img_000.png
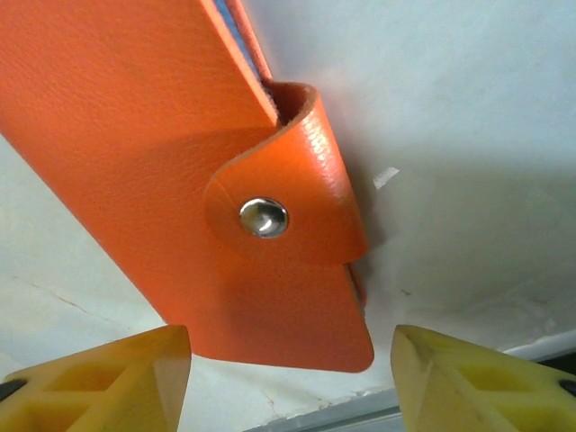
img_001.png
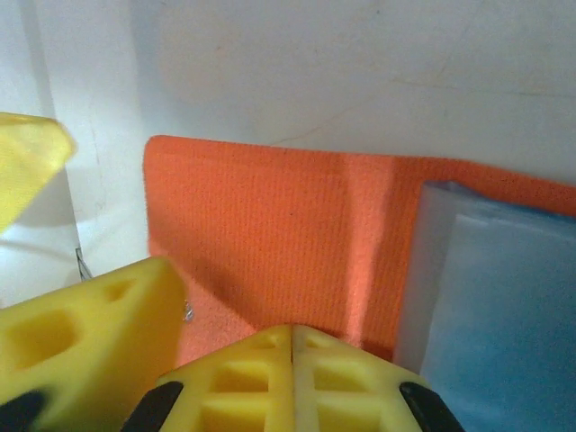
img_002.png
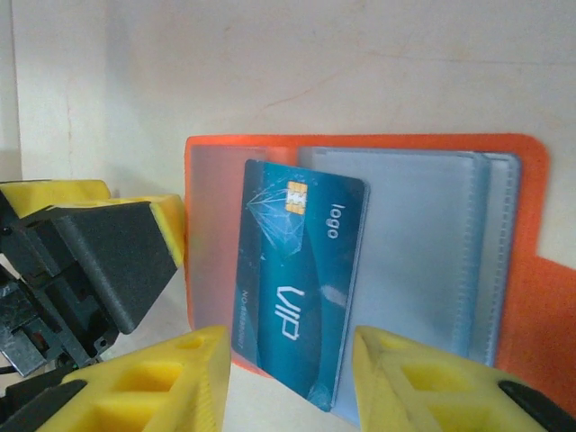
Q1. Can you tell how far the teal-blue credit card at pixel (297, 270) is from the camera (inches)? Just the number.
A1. 5.3

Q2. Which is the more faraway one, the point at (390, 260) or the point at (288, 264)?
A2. point at (288, 264)

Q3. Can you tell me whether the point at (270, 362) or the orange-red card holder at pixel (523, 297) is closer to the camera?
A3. orange-red card holder at pixel (523, 297)

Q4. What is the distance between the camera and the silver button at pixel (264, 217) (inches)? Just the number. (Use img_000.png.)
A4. 2.7

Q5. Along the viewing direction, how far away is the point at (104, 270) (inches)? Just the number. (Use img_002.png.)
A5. 5.6

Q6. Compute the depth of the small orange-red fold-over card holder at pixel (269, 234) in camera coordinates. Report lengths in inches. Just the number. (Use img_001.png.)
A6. 3.8

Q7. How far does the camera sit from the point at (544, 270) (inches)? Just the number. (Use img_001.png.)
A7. 2.4

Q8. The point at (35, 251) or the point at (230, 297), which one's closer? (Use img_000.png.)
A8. point at (230, 297)

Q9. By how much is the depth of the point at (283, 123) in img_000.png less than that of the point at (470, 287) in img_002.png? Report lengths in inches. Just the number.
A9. 1.2

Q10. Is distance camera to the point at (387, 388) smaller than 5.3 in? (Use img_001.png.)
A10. Yes.

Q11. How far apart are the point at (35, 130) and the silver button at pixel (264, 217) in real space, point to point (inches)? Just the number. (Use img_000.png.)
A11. 2.2

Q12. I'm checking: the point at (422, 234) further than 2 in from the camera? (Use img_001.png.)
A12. Yes.

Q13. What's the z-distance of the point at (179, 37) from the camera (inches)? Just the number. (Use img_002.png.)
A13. 7.4

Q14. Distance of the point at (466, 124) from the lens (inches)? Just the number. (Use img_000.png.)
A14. 2.6

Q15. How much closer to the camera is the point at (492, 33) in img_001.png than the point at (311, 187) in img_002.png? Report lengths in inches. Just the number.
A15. 2.5

